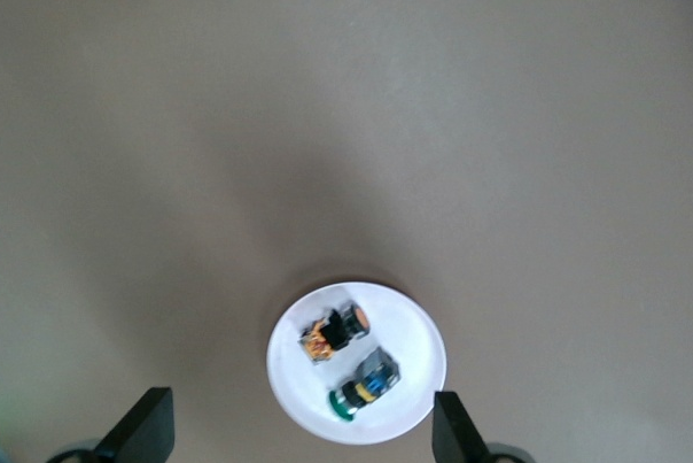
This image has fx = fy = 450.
1. How far is the white plate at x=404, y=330 laterally from where the fingertips are (millimeters)?
right 84mm
2. Would the gripper still be short of the white plate after advancing 140mm in the direction it points?
yes
